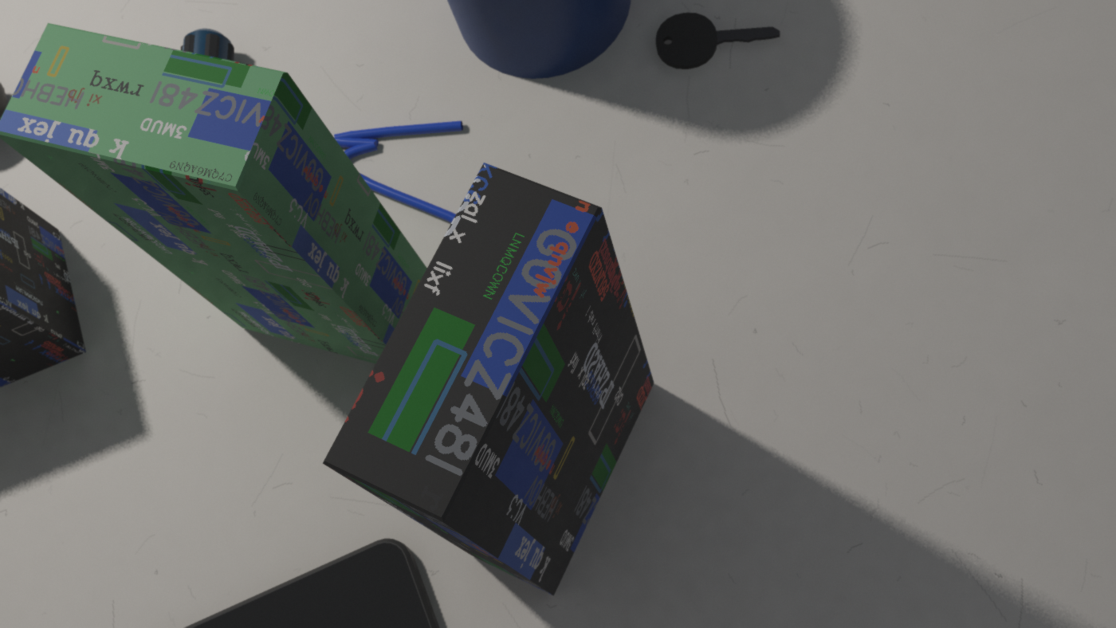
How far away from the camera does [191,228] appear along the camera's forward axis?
376mm

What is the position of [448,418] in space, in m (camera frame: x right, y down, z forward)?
(-0.028, 0.027, 0.300)

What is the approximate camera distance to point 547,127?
518mm

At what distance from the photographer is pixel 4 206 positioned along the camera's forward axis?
19.47 inches

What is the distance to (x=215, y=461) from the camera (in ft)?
1.61

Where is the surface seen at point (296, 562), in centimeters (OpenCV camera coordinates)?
(-10.4, 9.9, 47.0)

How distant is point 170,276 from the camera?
20.59 inches

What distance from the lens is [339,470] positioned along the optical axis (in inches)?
11.83

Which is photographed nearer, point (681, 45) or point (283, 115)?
point (283, 115)

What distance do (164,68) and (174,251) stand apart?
0.09 metres

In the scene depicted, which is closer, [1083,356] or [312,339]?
[1083,356]

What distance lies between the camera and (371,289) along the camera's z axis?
1.396 ft

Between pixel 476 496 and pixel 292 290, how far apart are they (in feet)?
0.46

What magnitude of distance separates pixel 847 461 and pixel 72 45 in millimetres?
305

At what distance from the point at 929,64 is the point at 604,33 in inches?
5.46

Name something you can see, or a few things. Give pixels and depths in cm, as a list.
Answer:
- box [504,382]: 30.1 cm

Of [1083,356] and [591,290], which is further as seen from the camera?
[1083,356]

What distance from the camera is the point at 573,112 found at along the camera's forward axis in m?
0.52
